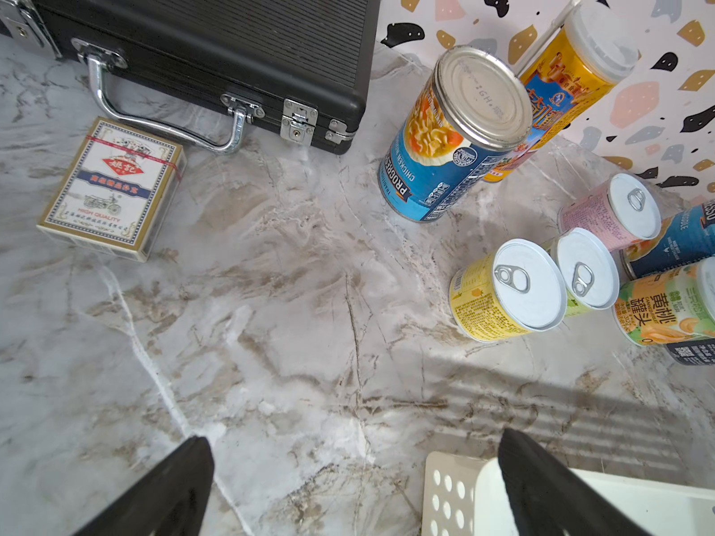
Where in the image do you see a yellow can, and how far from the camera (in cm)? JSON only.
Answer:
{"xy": [503, 291], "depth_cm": 23.9}

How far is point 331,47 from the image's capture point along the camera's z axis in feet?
0.85

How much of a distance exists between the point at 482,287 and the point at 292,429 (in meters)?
0.18

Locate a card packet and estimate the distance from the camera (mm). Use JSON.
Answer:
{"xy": [113, 185], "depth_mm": 212}

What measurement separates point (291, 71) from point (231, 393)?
0.23m

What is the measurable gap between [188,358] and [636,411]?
44.6 cm

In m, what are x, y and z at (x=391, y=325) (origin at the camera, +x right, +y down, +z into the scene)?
(0.030, 0.049, 0.265)

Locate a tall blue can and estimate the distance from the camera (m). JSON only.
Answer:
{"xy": [456, 139], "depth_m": 0.219}

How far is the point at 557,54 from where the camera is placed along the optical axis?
9.93 inches

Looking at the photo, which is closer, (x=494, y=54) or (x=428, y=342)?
(x=428, y=342)

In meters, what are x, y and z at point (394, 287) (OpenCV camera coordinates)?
(0.034, 0.018, 0.278)

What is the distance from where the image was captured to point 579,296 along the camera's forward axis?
0.867 feet

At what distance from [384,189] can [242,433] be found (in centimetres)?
23.0

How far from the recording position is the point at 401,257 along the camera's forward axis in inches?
11.43

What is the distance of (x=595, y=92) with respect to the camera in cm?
25.6

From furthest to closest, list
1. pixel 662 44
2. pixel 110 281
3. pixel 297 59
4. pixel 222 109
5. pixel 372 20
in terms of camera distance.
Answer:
1. pixel 662 44
2. pixel 372 20
3. pixel 222 109
4. pixel 297 59
5. pixel 110 281

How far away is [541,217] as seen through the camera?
14.65 inches

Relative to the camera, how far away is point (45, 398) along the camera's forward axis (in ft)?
0.59

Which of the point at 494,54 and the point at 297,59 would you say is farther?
the point at 494,54

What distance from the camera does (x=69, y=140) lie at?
9.07 inches
